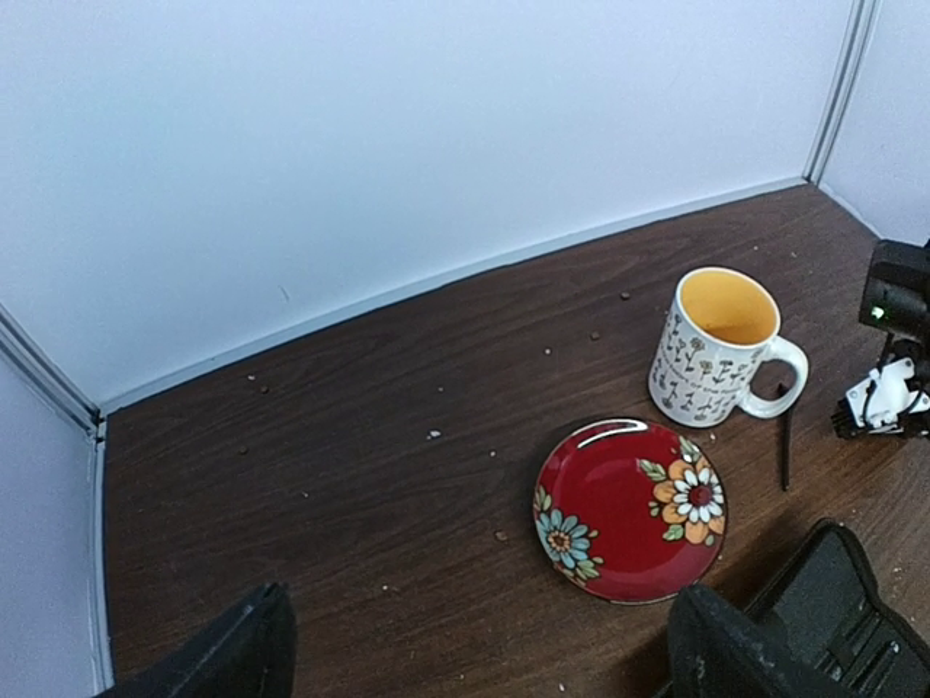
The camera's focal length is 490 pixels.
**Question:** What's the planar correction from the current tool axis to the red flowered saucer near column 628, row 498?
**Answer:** Right by 11.9 centimeters, then down by 16.6 centimeters

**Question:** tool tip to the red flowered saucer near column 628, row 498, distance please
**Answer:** ~31.0 centimeters

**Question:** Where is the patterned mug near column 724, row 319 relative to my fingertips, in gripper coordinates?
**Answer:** Right by 20.9 centimeters, then down by 3.7 centimeters, then forward by 30.5 centimeters

